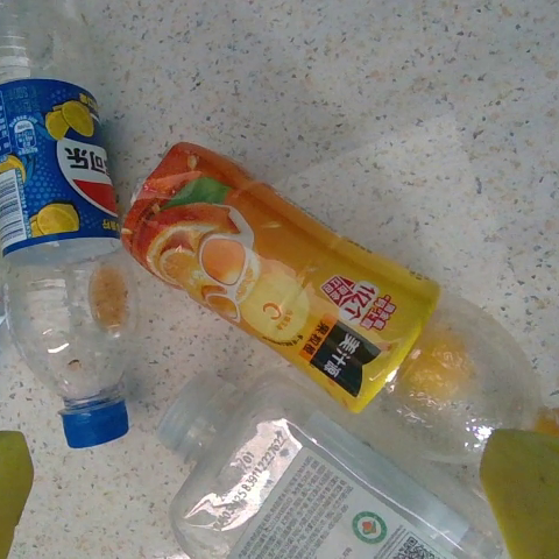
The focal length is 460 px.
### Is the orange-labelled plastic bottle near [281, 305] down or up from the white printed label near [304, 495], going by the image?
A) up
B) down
A) up

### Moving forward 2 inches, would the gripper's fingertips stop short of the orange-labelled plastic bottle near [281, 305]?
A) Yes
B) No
A) Yes

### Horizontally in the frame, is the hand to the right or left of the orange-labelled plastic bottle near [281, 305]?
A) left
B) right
A) left

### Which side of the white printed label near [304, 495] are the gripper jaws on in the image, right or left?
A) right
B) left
B) left

